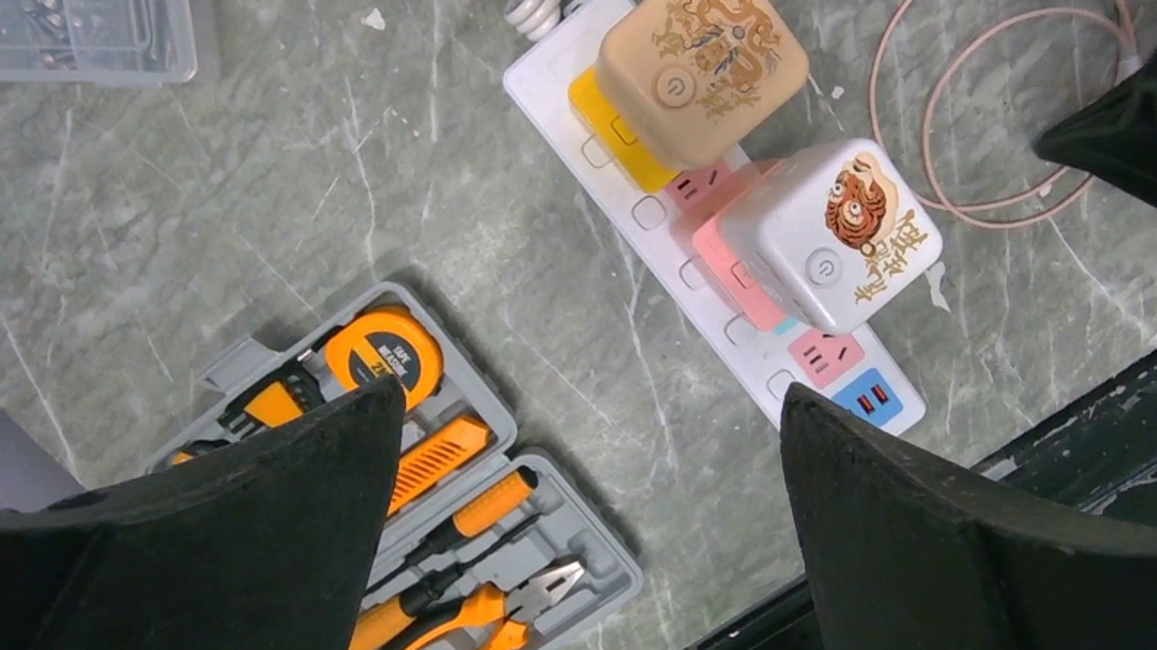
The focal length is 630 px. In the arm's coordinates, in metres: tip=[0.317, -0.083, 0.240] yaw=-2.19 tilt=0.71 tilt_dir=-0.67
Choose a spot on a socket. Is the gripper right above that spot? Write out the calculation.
Socket: at (687, 276)
Spot straight below the gripper: (592, 277)
Error right in the picture ≈ 0.051 m
Error up in the picture ≈ 0.004 m
Picture right, in the arm's axes = (cos(yaw), sin(yaw)) = (cos(-2.19), sin(-2.19)) = (-0.580, -0.814)
Picture up, in the arm's axes = (-sin(yaw), cos(yaw)) = (0.814, -0.580)
Move = error right × picture right + error up × picture up = 0.051 × (-0.580, -0.814) + 0.004 × (0.814, -0.580) = (-0.026, -0.044) m
Goal = tip + move = (0.317, -0.083) + (-0.026, -0.044) = (0.291, -0.127) m
Length of the move = √((-0.026)² + (-0.044)²) = 0.051 m
Lined up (within 0.02 m)? 0.051 ≥ 0.02, so no
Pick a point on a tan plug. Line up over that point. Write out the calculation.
Tan plug: at (701, 57)
Spot straight below the gripper: (592, 277)
Error right in the picture ≈ 0.036 m
Error up in the picture ≈ 0.092 m
Picture right, in the arm's axes = (cos(yaw), sin(yaw)) = (cos(-2.19), sin(-2.19)) = (-0.580, -0.814)
Picture up, in the arm's axes = (-sin(yaw), cos(yaw)) = (0.814, -0.580)
Move = error right × picture right + error up × picture up = 0.036 × (-0.580, -0.814) + 0.092 × (0.814, -0.580) = (0.054, -0.083) m
Goal = tip + move = (0.317, -0.083) + (0.054, -0.083) = (0.371, -0.166) m
Length of the move = √(0.054² + (-0.083)²) = 0.099 m
Lined up to begin with (within 0.02 m)? 0.099 ≥ 0.02, so no
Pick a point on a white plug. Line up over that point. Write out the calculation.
White plug: at (833, 232)
Spot straight below the gripper: (592, 277)
Error right in the picture ≈ 0.085 m
Error up in the picture ≈ 0.034 m
Picture right, in the arm's axes = (cos(yaw), sin(yaw)) = (cos(-2.19), sin(-2.19)) = (-0.580, -0.814)
Picture up, in the arm's axes = (-sin(yaw), cos(yaw)) = (0.814, -0.580)
Move = error right × picture right + error up × picture up = 0.085 × (-0.580, -0.814) + 0.034 × (0.814, -0.580) = (-0.022, -0.089) m
Goal = tip + move = (0.317, -0.083) + (-0.022, -0.089) = (0.295, -0.172) m
Length of the move = √((-0.022)² + (-0.089)²) = 0.092 m
Lined up to begin with (within 0.02 m)? 0.092 ≥ 0.02, so no
